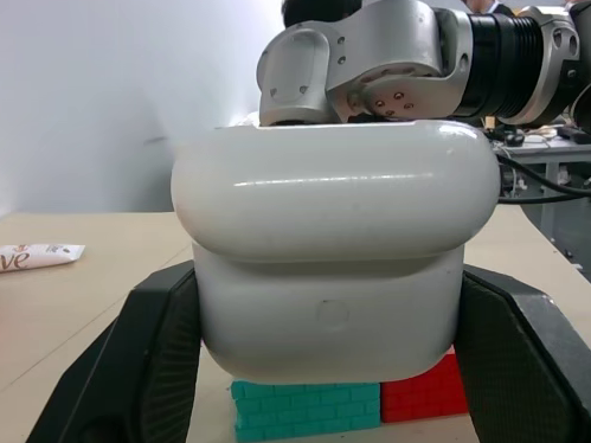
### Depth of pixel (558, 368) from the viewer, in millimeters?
Approximately 60 millimeters.

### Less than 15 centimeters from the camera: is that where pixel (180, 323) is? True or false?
True.

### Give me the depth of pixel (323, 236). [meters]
Approximately 0.073 meters.

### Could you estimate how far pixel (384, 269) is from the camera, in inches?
Approximately 3.1 inches.

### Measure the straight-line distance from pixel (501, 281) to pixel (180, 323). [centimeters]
Approximately 5.7 centimeters.

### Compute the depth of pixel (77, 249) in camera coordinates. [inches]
Approximately 23.2 inches.

